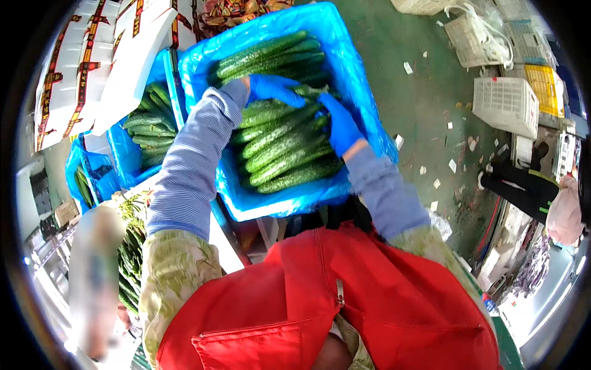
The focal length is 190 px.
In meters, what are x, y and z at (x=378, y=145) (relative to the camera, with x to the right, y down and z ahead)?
(0.159, -0.082, 0.376)

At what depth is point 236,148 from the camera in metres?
0.468

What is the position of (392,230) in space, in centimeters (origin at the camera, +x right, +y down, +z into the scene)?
(14.0, 7.2, 27.1)

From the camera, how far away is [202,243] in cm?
19.4

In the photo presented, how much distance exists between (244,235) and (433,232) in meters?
0.819

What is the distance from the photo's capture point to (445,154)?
47.85 inches

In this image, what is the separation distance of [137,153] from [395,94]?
4.977 ft

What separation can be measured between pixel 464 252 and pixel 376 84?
2097 mm

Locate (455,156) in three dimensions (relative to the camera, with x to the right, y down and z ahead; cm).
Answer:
(127.3, -23.8, 121.1)

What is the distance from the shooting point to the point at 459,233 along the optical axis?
1.437m

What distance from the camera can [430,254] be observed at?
0.195 meters

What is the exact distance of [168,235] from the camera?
0.536 feet

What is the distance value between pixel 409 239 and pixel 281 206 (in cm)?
28.6

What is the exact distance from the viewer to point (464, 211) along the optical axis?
138.0 cm

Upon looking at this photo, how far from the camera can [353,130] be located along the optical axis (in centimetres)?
32.9

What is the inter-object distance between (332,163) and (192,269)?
0.366 m

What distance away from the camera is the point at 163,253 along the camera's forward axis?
0.489 ft
